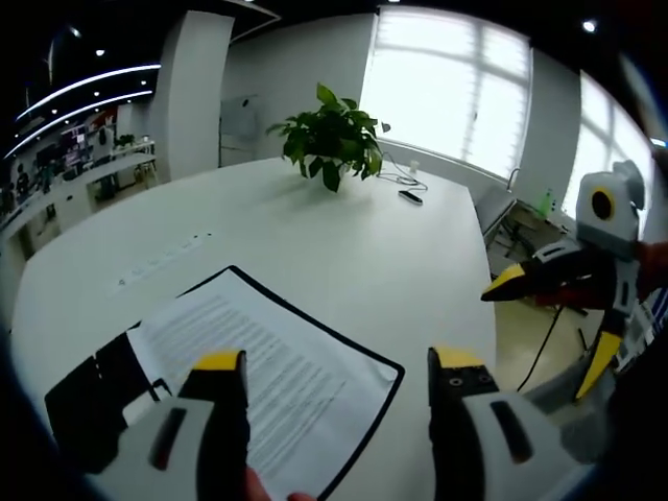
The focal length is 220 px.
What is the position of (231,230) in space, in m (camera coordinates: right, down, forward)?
(-0.241, -0.046, 0.460)

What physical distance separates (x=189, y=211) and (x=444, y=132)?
2.24 meters

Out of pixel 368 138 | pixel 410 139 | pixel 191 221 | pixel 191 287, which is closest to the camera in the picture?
pixel 191 287

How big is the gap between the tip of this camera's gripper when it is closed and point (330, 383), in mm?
119

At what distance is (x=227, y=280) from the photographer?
319mm

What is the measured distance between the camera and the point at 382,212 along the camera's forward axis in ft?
2.20

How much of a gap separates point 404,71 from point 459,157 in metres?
1.08

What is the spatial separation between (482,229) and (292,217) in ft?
2.31

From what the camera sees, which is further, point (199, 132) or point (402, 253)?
point (199, 132)

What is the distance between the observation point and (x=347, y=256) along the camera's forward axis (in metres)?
0.44

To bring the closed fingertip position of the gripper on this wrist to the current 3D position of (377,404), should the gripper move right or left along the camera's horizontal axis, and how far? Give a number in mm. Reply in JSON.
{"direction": "right", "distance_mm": 38}

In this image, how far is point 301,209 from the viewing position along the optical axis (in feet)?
1.98

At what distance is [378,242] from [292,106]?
2.58m

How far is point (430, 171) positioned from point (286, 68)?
2.23 m

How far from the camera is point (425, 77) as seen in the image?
62.31 inches

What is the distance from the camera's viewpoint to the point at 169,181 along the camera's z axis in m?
1.96

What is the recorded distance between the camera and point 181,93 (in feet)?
4.90

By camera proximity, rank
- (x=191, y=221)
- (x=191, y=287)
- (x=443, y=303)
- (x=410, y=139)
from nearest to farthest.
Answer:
(x=191, y=287) < (x=443, y=303) < (x=191, y=221) < (x=410, y=139)

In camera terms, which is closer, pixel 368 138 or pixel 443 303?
pixel 443 303

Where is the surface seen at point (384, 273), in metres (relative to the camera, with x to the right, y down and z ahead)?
(0.089, 0.044, 0.404)

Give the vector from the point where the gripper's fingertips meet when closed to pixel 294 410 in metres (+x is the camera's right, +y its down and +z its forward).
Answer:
(-0.045, 0.099, 0.056)

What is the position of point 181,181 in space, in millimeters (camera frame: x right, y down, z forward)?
(-676, -301, 746)

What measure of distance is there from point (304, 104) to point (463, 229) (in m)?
2.42

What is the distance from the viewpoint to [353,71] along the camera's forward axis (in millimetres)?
1823

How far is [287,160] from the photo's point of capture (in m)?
1.23

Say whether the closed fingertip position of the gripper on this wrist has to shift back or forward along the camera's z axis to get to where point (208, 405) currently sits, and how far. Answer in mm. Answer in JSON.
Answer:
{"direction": "back", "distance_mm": 66}
